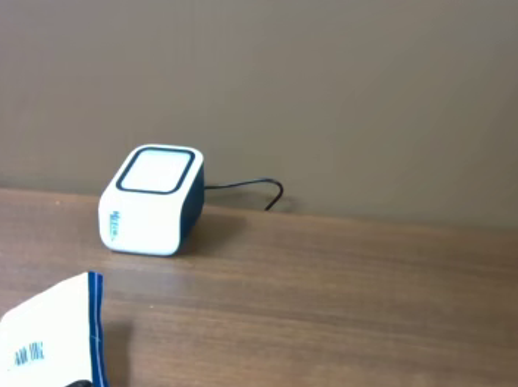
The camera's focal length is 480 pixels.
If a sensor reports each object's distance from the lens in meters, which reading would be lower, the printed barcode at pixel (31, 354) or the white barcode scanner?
the printed barcode

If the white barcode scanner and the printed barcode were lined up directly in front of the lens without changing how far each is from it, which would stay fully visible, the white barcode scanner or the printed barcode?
the printed barcode

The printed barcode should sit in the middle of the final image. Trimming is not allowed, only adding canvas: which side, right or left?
left

